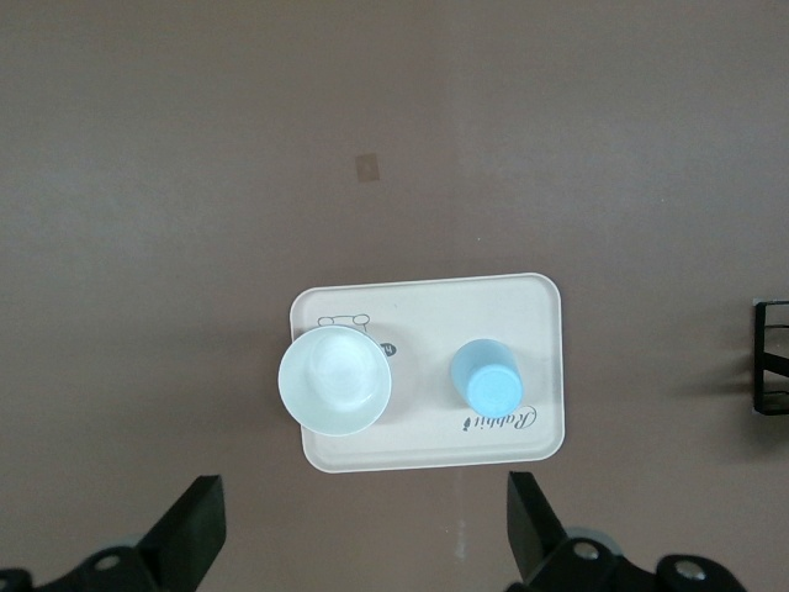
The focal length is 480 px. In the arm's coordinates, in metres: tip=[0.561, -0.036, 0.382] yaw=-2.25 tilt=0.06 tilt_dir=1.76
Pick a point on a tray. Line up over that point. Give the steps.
Tray: at (421, 321)
Spot straight below the gripper: (401, 311)
Error right in the picture: about 0.021 m
Error up in the picture: about -0.011 m
Picture right, in the arm's axes = (cos(yaw), sin(yaw)) = (cos(-2.25), sin(-2.25)) = (-0.628, -0.778)
Picture up, in the arm's axes = (-sin(yaw), cos(yaw)) = (0.778, -0.628)
Move = error right * picture right + error up * picture up = 0.021 * (-0.628, -0.778) + (-0.011) * (0.778, -0.628) = (-0.022, -0.009) m
New position = tip + move = (0.561, -0.036) + (-0.022, -0.009) = (0.539, -0.045) m
Length of the move = sqrt((-0.022)^2 + (-0.009)^2) = 0.024 m
Lined up before the move (within 0.02 m)? 0.024 >= 0.02, so no
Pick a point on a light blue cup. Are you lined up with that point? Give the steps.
Light blue cup: at (486, 379)
Spot straight below the gripper: (401, 311)
Error right in the picture: about 0.084 m
Error up in the picture: about -0.054 m
Picture right, in the arm's axes = (cos(yaw), sin(yaw)) = (cos(-2.25), sin(-2.25)) = (-0.628, -0.778)
Picture up, in the arm's axes = (-sin(yaw), cos(yaw)) = (0.778, -0.628)
Move = error right * picture right + error up * picture up = 0.084 * (-0.628, -0.778) + (-0.054) * (0.778, -0.628) = (-0.095, -0.031) m
New position = tip + move = (0.561, -0.036) + (-0.095, -0.031) = (0.466, -0.067) m
Length of the move = sqrt((-0.095)^2 + (-0.031)^2) = 0.100 m
Lined up (within 0.02 m)? 0.100 >= 0.02, so no
